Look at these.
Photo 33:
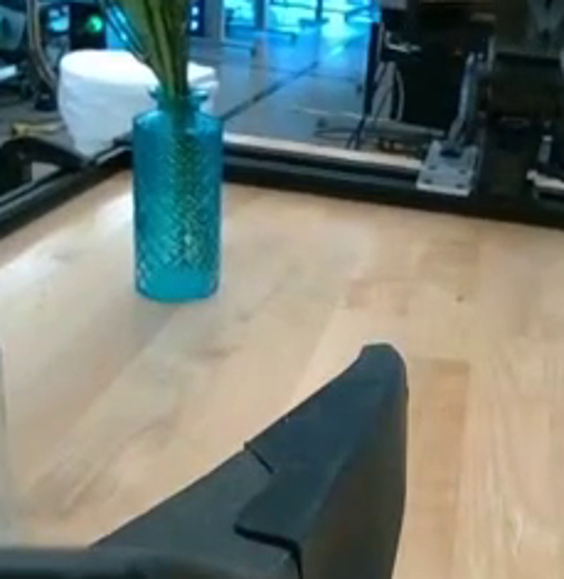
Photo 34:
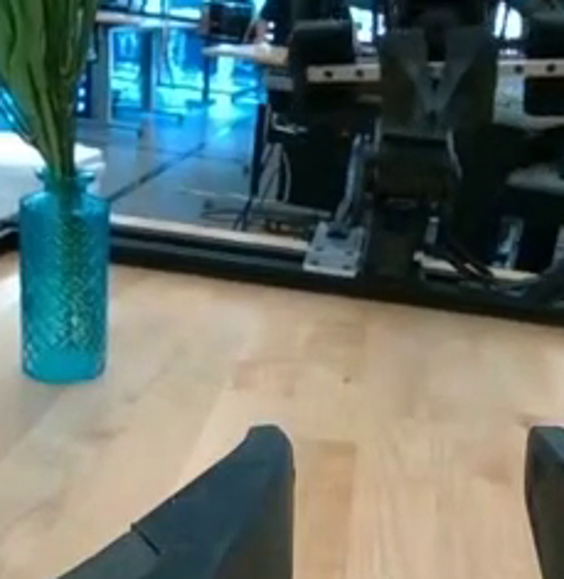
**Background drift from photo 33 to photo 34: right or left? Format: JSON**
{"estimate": "left"}

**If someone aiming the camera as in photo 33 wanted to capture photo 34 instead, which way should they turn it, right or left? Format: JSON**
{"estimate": "right"}

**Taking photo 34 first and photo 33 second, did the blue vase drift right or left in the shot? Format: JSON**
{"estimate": "right"}

